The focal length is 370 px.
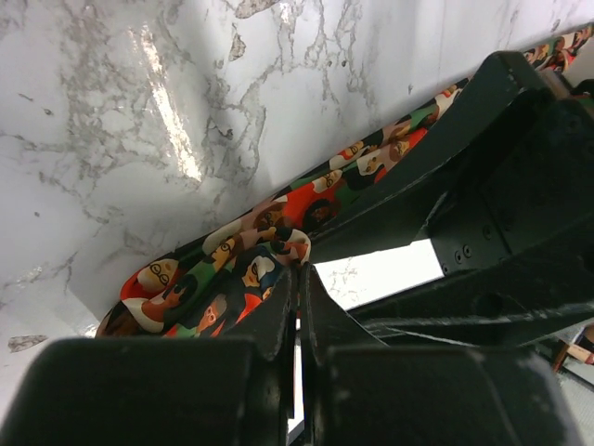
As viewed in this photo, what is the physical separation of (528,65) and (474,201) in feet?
0.183

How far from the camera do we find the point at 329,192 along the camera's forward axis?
181 millimetres

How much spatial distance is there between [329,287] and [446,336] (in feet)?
0.397

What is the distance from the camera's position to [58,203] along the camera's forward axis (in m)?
0.114

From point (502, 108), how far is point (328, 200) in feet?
0.287

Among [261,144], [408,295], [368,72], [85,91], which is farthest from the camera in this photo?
[368,72]

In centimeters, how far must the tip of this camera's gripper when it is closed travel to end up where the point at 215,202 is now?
4.5

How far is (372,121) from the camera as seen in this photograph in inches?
7.69

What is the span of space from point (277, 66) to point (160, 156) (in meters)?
0.058

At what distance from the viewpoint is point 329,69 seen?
161mm

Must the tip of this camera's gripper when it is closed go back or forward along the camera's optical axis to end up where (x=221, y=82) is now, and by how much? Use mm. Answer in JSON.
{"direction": "back", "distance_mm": 18}

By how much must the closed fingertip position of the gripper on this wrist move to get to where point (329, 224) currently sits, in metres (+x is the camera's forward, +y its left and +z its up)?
(0.013, -0.013, 0.019)

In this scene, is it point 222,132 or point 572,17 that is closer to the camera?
point 222,132

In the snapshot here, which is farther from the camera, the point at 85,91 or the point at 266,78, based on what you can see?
the point at 266,78

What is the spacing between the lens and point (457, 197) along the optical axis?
0.159 meters

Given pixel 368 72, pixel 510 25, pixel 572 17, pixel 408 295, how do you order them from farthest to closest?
pixel 572 17 > pixel 510 25 > pixel 368 72 > pixel 408 295

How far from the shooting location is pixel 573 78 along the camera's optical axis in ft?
0.401

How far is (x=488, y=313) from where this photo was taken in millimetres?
112

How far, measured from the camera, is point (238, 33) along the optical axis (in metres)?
0.128

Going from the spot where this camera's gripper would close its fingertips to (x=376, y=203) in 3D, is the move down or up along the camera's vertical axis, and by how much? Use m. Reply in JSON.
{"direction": "up", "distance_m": 0.027}

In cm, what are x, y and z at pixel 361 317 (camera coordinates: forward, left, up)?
(13.7, -2.2, -3.5)

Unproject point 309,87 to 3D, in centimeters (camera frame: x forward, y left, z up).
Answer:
(15.8, -0.3, 6.0)

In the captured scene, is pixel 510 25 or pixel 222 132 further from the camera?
pixel 510 25

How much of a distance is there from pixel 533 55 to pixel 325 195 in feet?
0.707

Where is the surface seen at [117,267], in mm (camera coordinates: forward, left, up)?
(136, 70, -16)

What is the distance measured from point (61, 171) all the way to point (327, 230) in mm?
100

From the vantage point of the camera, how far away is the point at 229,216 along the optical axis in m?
0.161
